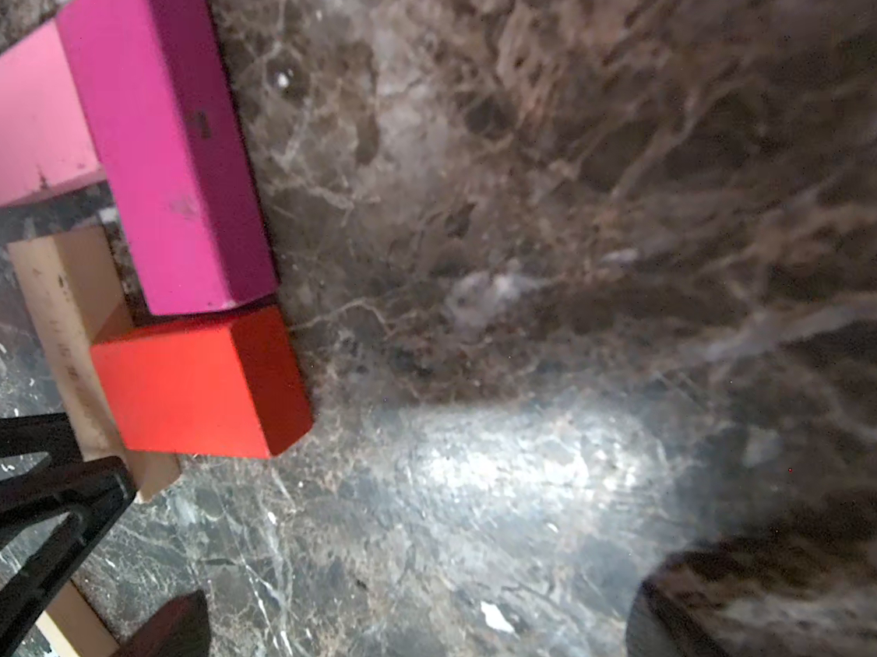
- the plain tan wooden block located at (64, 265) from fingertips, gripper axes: left by 9.2 centimeters; up by 3.9 centimeters; forward by 6.6 centimeters
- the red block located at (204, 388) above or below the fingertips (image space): above
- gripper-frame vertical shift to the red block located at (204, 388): up by 2.3 centimeters
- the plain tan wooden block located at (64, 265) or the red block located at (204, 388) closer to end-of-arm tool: the red block
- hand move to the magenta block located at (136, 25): left by 5.1 centimeters; up by 9.0 centimeters; forward by 4.4 centimeters
